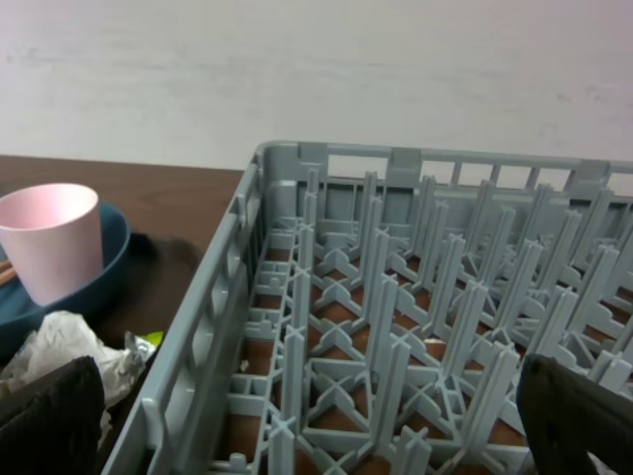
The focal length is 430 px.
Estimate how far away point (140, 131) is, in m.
0.592
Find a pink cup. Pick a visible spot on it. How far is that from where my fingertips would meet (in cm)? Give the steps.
Where the fingertips would meet: at (299, 393), depth ≈ 9.5 cm
Pink cup: at (62, 236), depth ≈ 30.3 cm
Ahead = object depth - fingertip depth = 30.3 - 9.5 = 20.8 cm
Right of the fingertips ≈ -16.9 cm
Down from the fingertips ≈ -3.4 cm
Straight-line distance = √(ahead² + right² + down²) = √(20.8² + (-16.9)² + (-3.4)²) = 27.0 cm
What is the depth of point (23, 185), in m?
0.549
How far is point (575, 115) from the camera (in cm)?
52.3
